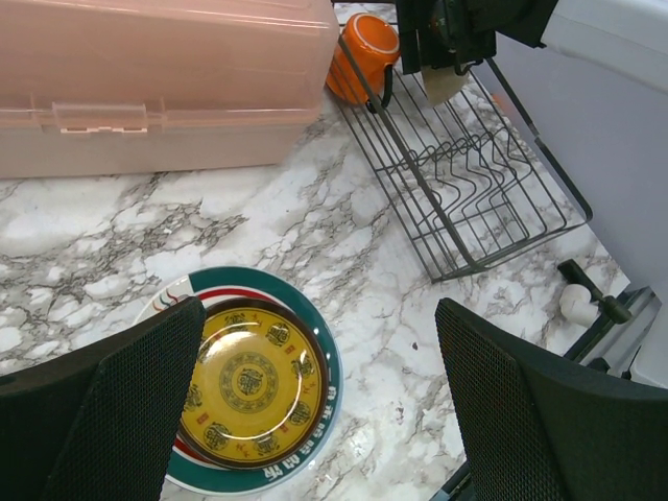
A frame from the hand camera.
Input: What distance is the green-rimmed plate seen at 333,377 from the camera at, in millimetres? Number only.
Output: 404
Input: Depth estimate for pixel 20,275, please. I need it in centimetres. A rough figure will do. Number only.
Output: 38
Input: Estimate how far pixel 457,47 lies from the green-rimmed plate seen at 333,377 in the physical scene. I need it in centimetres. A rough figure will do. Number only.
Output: 36
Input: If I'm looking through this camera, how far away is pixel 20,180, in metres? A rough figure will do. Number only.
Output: 0.41
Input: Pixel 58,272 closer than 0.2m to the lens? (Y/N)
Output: N
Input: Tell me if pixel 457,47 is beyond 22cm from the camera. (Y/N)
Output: Y
